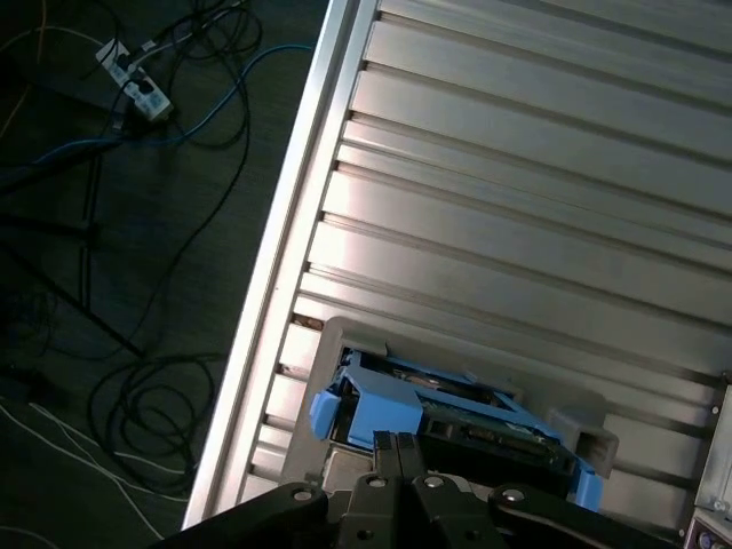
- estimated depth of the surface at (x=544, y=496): 0.11 m
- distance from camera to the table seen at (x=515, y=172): 0.34 m
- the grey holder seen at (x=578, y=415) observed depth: 0.33 m
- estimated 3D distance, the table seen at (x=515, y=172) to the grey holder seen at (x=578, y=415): 0.19 m
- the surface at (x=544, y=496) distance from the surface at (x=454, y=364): 0.23 m
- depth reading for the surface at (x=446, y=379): 0.31 m
